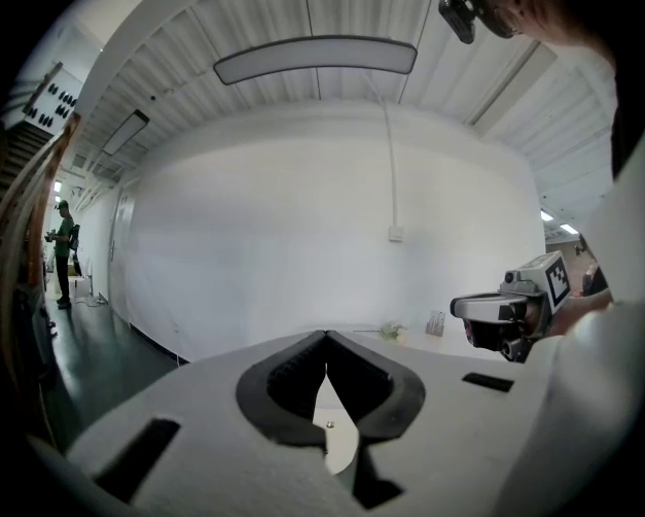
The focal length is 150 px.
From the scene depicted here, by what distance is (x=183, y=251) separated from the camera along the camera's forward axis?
3.543 feet

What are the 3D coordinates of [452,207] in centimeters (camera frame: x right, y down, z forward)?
(94.2, -36.8, 89.9)

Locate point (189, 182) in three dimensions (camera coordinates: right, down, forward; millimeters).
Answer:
(-1256, -708, 1110)

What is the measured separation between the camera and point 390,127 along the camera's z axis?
961 mm

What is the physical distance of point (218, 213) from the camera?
3.463ft

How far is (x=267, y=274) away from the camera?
995mm

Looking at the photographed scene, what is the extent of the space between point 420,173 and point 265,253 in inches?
48.79

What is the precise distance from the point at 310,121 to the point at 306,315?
150.5cm

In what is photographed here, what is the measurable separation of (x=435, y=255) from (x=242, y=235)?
1.341m

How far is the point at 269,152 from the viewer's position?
104.0 cm

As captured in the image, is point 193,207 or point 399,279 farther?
point 193,207

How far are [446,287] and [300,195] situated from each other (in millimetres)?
1186

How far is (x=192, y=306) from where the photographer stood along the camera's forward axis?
1.052m

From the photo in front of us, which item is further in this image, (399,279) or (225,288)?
(225,288)

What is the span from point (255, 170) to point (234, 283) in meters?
0.866

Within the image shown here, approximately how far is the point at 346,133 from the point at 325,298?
1.225m

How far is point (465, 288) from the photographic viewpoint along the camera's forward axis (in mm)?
866

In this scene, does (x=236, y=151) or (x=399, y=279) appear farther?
(x=236, y=151)

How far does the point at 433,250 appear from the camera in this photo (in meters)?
0.903

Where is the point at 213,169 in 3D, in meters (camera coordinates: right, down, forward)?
(-0.964, -0.781, 1.087)

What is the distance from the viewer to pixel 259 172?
40.84 inches
